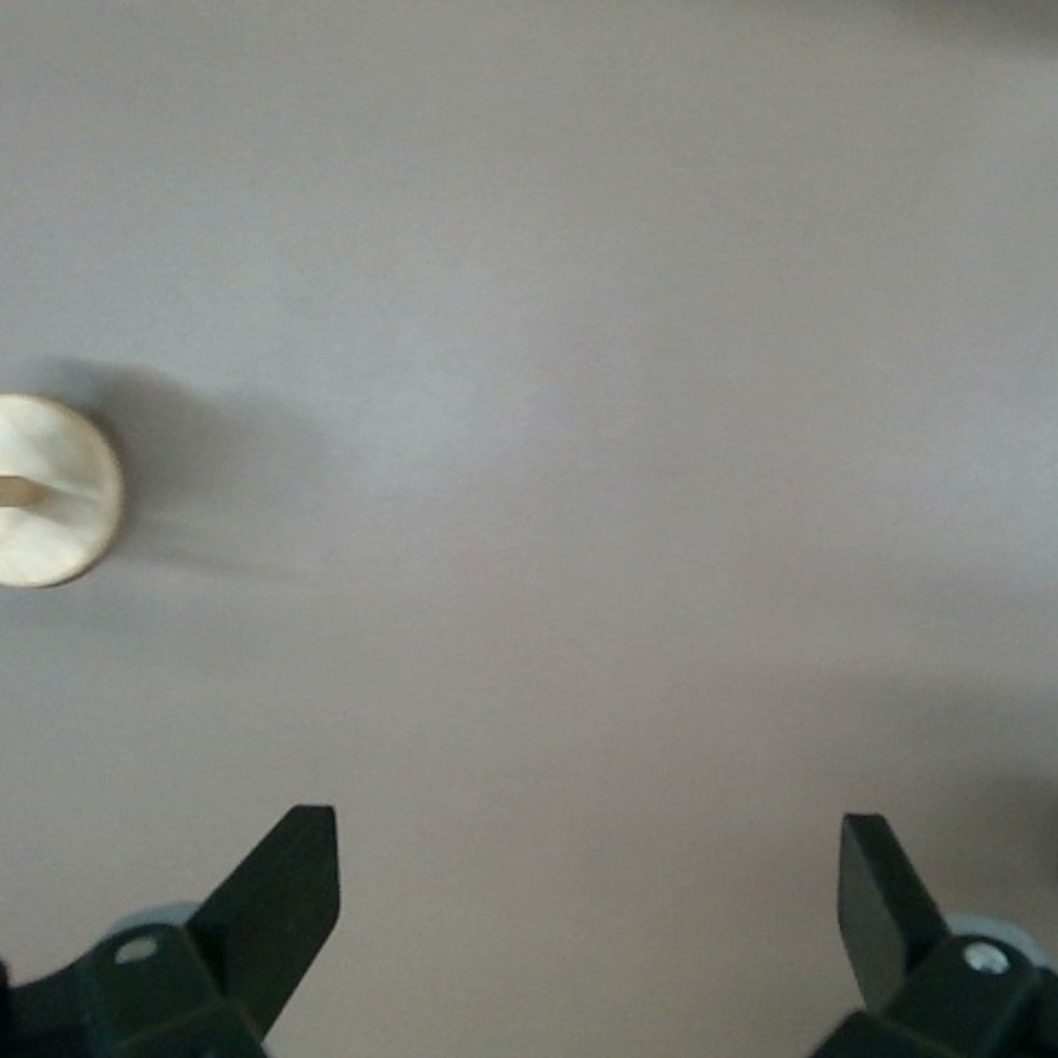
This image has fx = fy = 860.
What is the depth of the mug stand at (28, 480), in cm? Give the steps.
True span ≈ 12.7 cm
Edges: (28, 397), (28, 585)
Apparent span = 585 - 397 = 188 px
Distance from the camera = focal length × true span / apparent span = 860 × 12.7 / 188 = 58.1 cm
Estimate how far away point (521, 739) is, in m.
0.587
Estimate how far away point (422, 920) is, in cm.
59.8
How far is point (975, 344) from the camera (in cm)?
56.0
